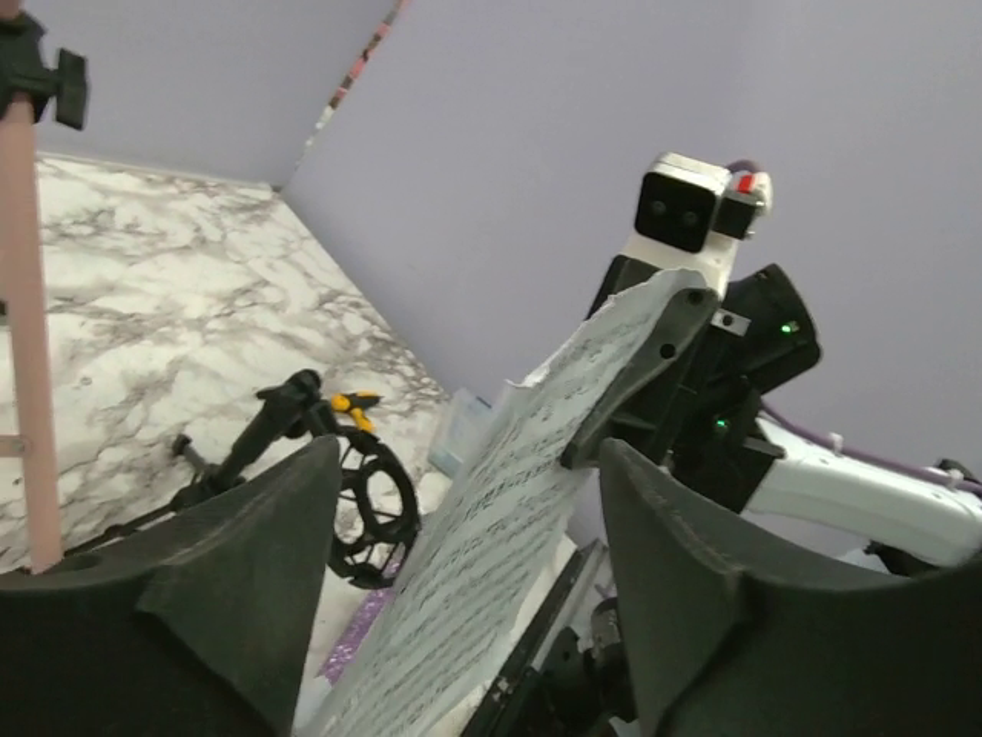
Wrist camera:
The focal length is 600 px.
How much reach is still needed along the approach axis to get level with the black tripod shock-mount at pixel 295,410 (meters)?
around 0.13 meters
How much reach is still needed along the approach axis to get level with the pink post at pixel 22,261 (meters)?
around 0.11 meters
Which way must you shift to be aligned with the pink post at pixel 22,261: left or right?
left
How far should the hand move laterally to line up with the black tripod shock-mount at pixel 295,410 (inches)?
4 inches left
